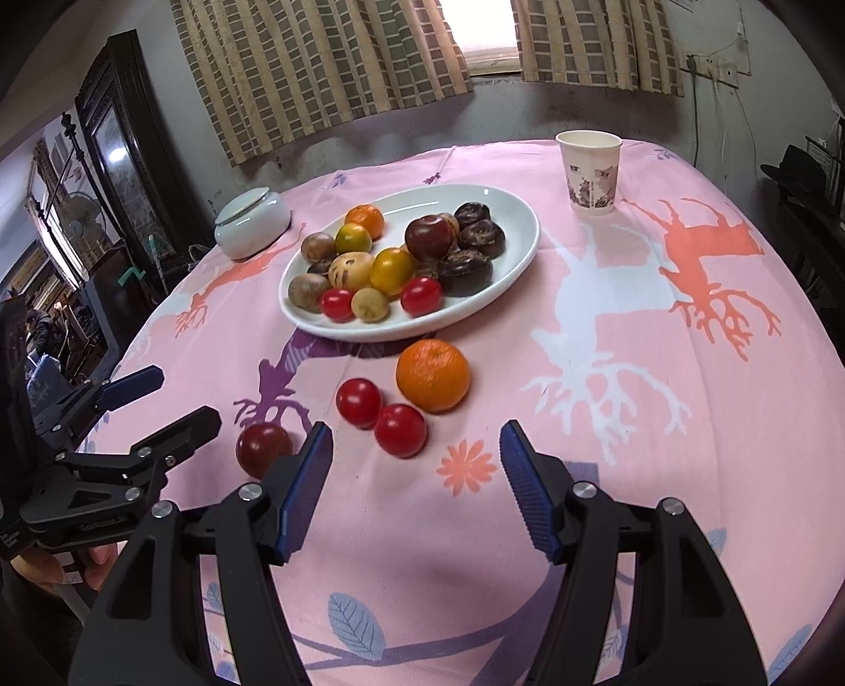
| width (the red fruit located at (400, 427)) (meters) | 0.029 |
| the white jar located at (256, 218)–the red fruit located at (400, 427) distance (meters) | 0.431 |
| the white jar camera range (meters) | 0.434 |
